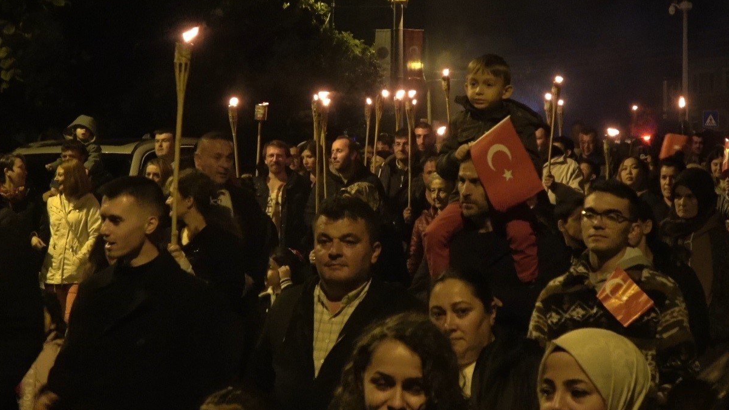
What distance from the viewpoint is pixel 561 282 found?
5.67 metres

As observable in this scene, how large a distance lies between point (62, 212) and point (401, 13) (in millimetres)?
14278

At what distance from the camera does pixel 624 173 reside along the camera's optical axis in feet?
38.4

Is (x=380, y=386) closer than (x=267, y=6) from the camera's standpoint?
Yes

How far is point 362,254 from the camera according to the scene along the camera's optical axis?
17.5 feet

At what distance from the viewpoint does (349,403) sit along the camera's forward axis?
163 inches

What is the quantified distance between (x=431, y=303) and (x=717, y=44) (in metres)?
58.3

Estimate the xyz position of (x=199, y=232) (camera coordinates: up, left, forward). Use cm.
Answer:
(-16, 98, 723)

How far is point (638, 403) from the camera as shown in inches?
163

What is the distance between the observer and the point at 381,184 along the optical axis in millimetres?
11360

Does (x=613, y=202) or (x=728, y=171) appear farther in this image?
(x=728, y=171)

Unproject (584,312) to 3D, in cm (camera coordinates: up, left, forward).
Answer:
(-49, -99, 551)

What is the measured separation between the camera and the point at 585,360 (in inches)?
157

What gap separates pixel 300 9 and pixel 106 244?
22808mm

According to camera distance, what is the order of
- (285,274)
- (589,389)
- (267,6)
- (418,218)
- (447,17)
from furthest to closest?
(447,17)
(267,6)
(418,218)
(285,274)
(589,389)

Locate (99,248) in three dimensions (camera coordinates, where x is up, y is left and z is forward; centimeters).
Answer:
(-26, 154, 707)

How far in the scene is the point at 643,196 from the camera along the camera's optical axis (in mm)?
11190

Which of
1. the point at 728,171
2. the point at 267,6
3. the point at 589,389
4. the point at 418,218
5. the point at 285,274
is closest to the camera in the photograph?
the point at 589,389

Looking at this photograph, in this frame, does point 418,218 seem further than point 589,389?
Yes

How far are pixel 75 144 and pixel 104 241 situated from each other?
5.38 meters

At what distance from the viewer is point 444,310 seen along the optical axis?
5.20 meters

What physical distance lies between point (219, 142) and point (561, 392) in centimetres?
553

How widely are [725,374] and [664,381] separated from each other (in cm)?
179
